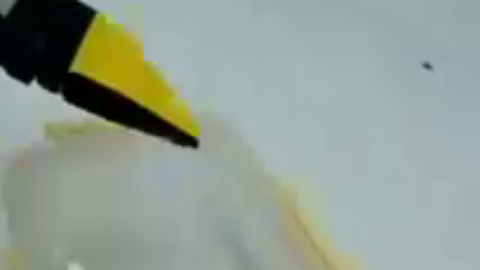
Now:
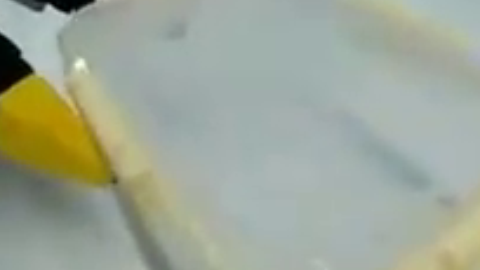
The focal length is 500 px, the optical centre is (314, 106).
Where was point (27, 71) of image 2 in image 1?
moved
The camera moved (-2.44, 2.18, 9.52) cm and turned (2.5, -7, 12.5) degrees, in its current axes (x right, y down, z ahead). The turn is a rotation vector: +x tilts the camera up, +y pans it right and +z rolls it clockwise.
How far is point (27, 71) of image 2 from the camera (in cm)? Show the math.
In image 1: it moved, so can't triangulate
Depth: about 14.9 cm
